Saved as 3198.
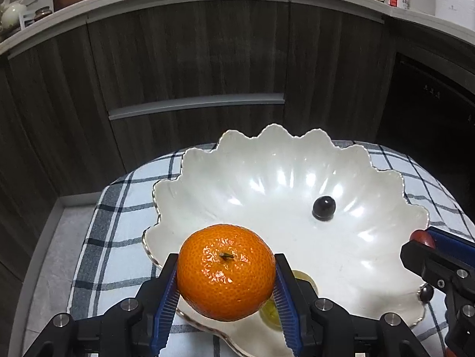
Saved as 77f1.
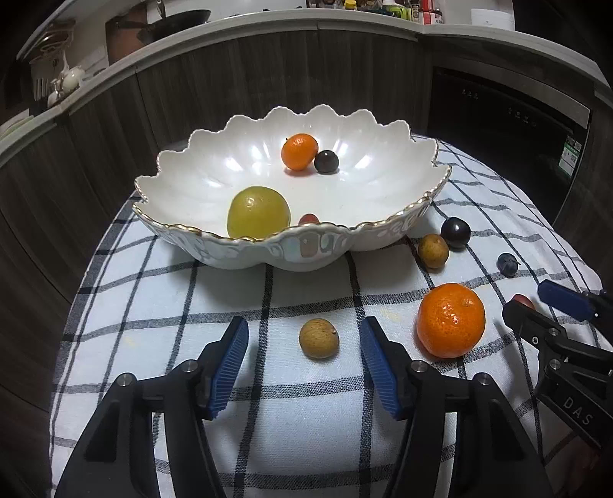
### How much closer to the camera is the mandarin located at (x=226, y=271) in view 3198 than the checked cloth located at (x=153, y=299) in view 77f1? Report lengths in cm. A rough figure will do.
7 cm

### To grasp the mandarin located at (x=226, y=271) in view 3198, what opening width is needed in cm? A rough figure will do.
about 4 cm

